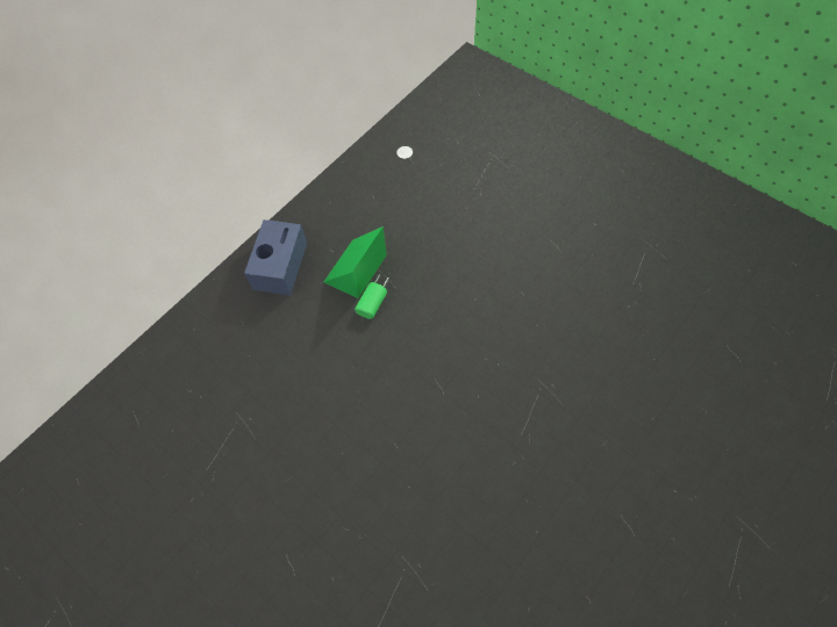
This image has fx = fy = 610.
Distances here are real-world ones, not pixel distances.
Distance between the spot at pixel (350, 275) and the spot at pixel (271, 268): 11.0 cm
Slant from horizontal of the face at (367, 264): 90°
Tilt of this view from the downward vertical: 28°
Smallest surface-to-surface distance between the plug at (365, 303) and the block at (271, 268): 9.5 cm
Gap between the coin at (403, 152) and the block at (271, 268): 20.4 cm
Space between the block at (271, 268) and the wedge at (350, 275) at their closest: 3.9 cm
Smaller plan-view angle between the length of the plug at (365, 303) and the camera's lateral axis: 65°
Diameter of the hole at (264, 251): 2.4 cm
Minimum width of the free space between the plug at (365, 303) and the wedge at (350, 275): 0.6 cm
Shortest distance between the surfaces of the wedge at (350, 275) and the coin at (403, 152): 16.6 cm
